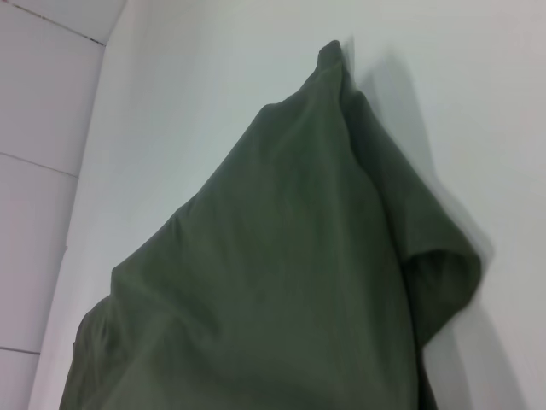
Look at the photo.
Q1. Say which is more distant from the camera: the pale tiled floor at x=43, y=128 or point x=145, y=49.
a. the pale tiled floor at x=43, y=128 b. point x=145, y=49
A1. a

